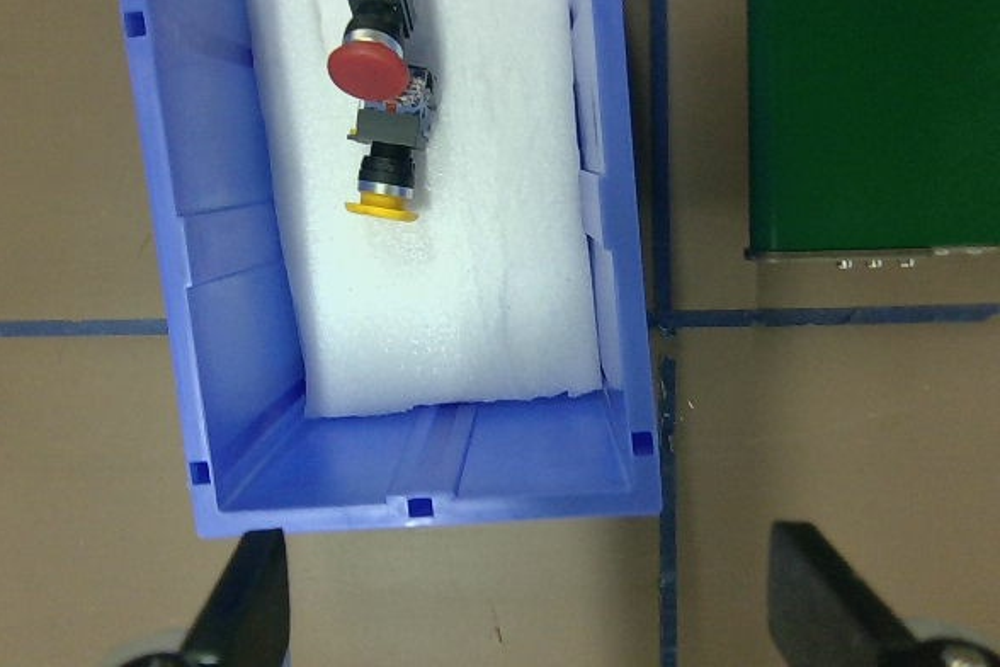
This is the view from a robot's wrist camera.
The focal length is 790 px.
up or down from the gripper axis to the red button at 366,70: up
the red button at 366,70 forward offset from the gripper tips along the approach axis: 226 mm
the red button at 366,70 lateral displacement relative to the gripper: left by 58 mm
